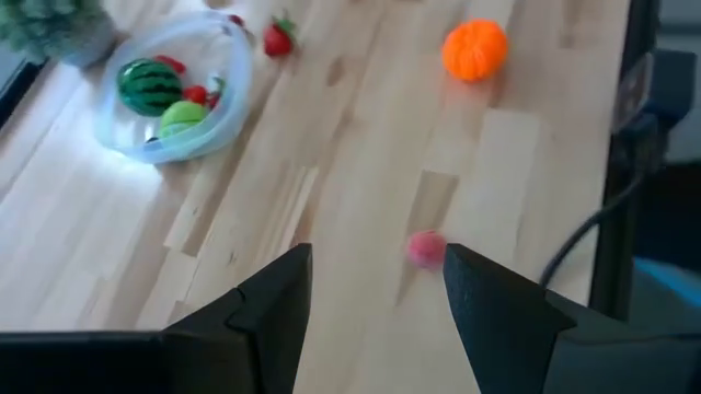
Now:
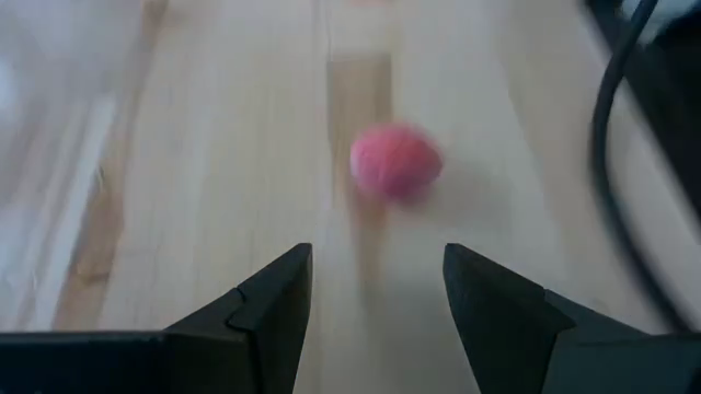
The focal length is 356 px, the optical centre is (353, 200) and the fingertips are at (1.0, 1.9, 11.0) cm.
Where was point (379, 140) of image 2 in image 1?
[422, 240]
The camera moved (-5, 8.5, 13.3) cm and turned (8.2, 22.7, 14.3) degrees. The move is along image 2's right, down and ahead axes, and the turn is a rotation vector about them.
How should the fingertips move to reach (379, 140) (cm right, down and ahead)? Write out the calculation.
Match in image 1: (422, 240)
Lens distortion: small
Without the rotation = (422, 240) rotated by (-8.2, -22.7, -14.3) degrees = (295, 292)
Shift in y = 292 - 140 = 152 px
Pixels from centre = 292 - 200 = 92 px
Depth = (focal length * move down - pixels from centre * move ahead) / shift = (356 * 8.5 - 92 * 13.3) / 152 = (3026 - 1223.6) / 152 = 1802.4 / 152 = 11.9 cm
Right of the camera = (x - centre x) * depth / focal length = (379 - 353) * 11.9 / 356 = 0.9 cm
Down from the camera = (y - centre y) * depth / focal length = (140 - 200) * 11.9 / 356 = -2.0 cm
Offset = (right, down, depth) - fingertips = (0.9, -2.0, 11.9) - (1.0, 1.9, 11.0) = (-0.1, -3.9, 0.9) cm
If I closed now, would that point be between the fingertips? no
